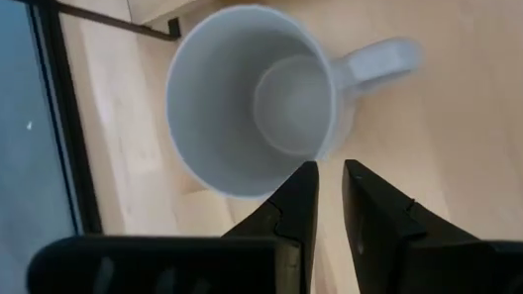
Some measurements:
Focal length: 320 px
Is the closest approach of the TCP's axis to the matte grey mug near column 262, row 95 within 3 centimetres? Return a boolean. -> False
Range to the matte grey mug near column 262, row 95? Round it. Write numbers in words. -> Twenty-six centimetres.
